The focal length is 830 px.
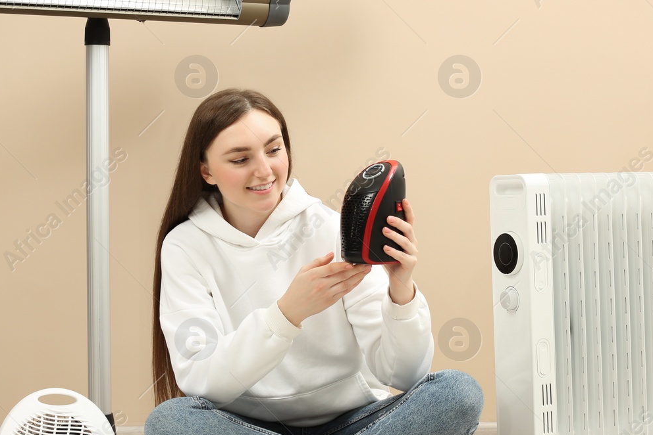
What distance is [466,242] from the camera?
1.83m

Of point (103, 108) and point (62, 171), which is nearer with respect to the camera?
point (103, 108)

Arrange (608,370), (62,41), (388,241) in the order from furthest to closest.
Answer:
(62,41) → (608,370) → (388,241)

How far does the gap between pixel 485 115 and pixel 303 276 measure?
81 cm

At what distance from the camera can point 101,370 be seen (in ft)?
4.86

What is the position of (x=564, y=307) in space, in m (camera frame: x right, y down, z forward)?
(0.39, 0.15, 1.37)

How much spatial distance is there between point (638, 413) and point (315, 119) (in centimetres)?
88

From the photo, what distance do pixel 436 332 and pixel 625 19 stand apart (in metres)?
0.81

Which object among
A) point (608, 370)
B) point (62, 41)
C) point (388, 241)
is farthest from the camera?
point (62, 41)

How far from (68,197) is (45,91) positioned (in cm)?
24

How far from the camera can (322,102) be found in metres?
1.82

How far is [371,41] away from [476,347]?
2.36 ft

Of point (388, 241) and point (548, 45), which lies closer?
point (388, 241)

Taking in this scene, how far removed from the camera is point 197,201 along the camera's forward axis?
4.62 ft

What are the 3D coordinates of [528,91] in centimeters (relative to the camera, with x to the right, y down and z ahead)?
(45, -28, 183)

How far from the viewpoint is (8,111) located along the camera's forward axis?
1802 mm

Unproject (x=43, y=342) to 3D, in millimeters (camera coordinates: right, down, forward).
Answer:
(-621, 273, 1823)

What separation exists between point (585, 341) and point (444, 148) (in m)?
0.59

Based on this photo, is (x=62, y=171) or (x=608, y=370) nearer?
(x=608, y=370)

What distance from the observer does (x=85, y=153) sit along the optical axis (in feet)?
5.93

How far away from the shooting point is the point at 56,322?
5.98 feet

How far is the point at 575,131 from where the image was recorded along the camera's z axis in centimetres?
183

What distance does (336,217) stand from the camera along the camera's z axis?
1.41m
